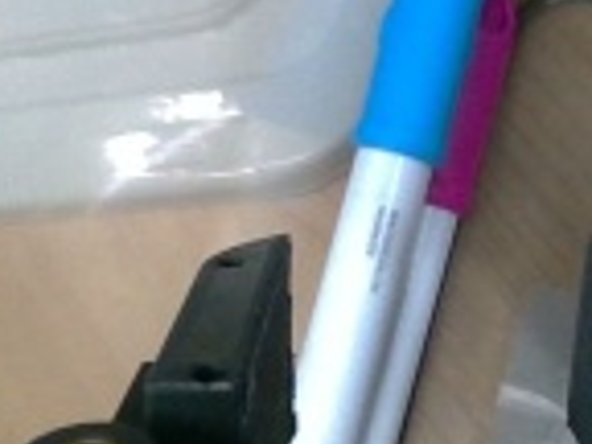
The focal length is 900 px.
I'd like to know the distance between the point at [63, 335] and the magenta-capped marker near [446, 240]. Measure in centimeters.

In the real scene, the point at [63, 335] and the magenta-capped marker near [446, 240] are separated by 9.6 centimeters, point to point.

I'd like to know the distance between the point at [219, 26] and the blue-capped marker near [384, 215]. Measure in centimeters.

In the real scene, the point at [219, 26] and the blue-capped marker near [384, 215] are separated by 7.1 centimeters, point to point.

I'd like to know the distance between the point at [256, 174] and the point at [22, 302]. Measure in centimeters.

In the real scene, the point at [256, 174] and the point at [22, 302] are separated by 6.8 centimeters, point to point.

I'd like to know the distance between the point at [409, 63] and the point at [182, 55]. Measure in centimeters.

In the real scene, the point at [409, 63] and the point at [182, 55] are separated by 6.7 centimeters, point to point.

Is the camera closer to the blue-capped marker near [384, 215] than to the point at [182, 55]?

yes

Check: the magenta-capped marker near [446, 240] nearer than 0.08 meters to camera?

no

